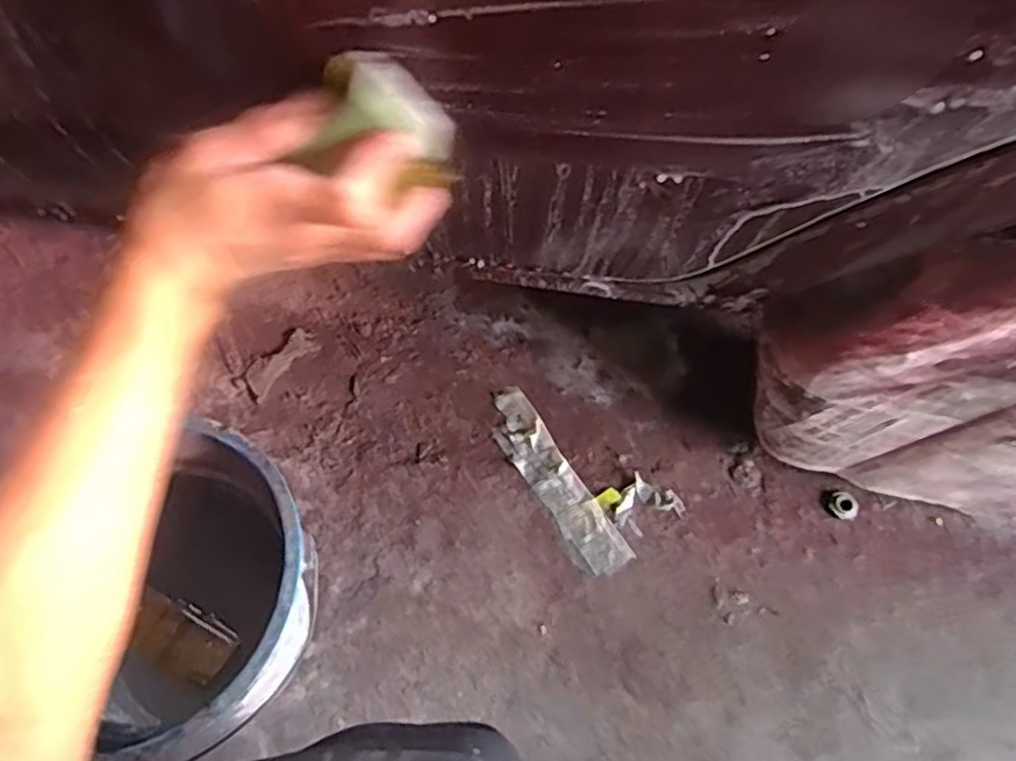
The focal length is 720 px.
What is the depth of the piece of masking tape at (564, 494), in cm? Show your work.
Opposite edges: (493, 396), (616, 573)
Real span ≈ 26.3 cm
Span in the image = sqrt((616 - 493)^2 + (573 - 396)^2) = 216 px
Distance = focal length * real span / span in the image = 720 * 26.3 / 216 = 87.7 cm
